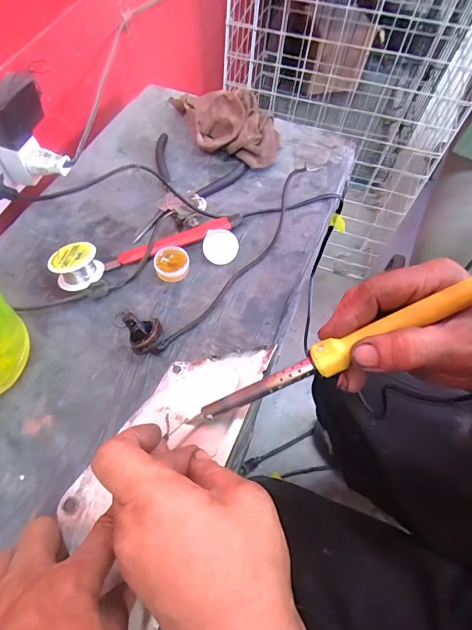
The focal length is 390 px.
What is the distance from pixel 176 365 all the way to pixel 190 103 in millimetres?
348

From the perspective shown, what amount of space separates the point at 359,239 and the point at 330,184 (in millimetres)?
637

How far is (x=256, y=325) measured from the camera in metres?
0.35

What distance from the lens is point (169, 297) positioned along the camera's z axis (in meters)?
0.36

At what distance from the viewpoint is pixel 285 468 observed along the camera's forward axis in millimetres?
873

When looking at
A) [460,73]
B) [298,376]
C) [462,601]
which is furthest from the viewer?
[460,73]

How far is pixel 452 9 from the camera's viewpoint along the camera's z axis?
2.790ft

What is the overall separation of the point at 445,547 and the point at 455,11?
1025mm

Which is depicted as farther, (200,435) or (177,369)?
(177,369)

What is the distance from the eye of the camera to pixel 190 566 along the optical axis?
0.591 ft

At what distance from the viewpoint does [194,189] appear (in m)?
0.44

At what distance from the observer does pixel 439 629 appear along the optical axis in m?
0.35

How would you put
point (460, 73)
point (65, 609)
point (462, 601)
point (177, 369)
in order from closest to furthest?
point (65, 609) < point (177, 369) < point (462, 601) < point (460, 73)

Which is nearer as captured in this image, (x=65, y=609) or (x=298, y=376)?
(x=65, y=609)

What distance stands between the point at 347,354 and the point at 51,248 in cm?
30.0

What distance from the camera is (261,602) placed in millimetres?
178

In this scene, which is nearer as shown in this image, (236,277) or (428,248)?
(236,277)

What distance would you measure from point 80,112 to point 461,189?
0.75 m

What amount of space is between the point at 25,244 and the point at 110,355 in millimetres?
151

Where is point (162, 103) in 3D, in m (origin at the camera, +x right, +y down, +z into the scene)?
(-0.097, -0.277, 0.507)

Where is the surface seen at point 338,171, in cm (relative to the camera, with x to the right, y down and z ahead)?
(11.9, -16.8, 46.4)

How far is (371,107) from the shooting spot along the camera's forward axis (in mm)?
1250

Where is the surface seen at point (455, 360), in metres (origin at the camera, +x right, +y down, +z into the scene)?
(0.126, 0.026, 0.231)
